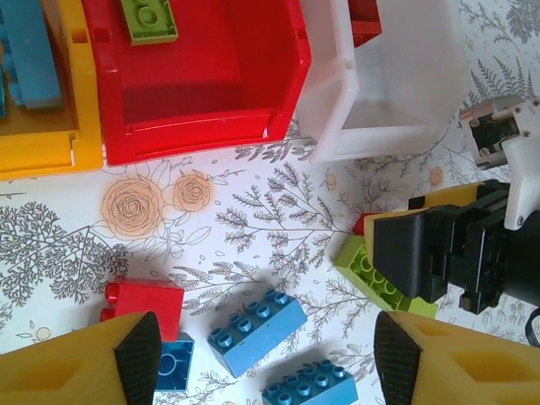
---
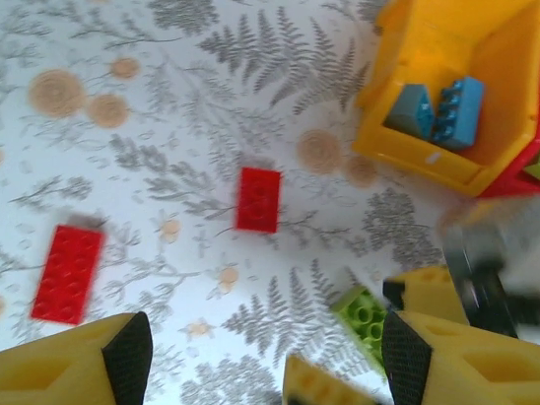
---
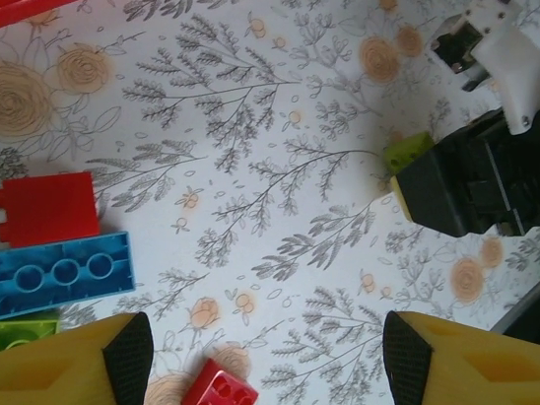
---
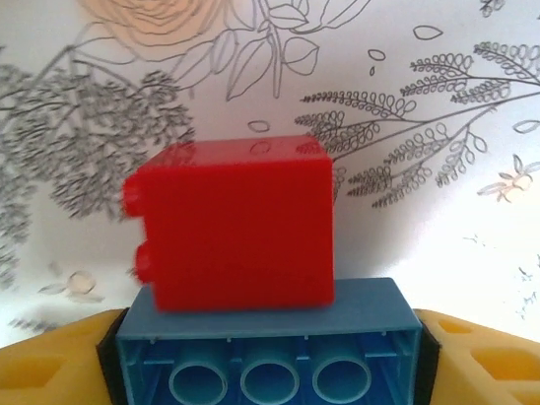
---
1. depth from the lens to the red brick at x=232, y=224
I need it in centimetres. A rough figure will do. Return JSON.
{"answer_cm": 8}
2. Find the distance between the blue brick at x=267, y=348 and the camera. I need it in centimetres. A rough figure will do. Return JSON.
{"answer_cm": 8}
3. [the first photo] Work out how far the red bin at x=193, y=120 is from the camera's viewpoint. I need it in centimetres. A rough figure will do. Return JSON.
{"answer_cm": 23}
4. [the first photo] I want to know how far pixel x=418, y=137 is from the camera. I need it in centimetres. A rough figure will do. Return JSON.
{"answer_cm": 32}
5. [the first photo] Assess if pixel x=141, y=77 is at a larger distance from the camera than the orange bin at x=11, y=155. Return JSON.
{"answer": true}
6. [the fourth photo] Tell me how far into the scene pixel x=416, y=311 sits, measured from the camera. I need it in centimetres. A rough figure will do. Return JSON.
{"answer_cm": 9}
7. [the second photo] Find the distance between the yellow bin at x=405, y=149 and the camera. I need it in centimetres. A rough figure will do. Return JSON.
{"answer_cm": 31}
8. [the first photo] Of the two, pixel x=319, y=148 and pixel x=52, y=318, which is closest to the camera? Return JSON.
{"answer": "pixel x=52, y=318"}
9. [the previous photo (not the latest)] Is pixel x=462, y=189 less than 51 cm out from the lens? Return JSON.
{"answer": true}
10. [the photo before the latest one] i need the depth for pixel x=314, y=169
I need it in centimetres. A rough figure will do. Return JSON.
{"answer_cm": 28}
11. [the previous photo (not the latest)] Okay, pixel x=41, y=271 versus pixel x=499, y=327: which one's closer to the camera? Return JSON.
{"answer": "pixel x=41, y=271"}
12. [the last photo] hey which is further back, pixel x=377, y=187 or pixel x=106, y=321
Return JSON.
{"answer": "pixel x=377, y=187"}
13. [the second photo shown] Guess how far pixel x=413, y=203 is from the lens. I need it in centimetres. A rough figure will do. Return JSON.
{"answer_cm": 35}
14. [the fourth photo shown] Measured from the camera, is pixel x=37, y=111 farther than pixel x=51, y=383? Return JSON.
{"answer": true}
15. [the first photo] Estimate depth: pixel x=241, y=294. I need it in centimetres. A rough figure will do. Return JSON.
{"answer_cm": 28}
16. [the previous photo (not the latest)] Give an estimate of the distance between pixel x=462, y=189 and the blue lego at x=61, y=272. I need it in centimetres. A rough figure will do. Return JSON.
{"answer_cm": 23}
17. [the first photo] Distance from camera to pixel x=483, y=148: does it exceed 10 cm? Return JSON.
{"answer": true}
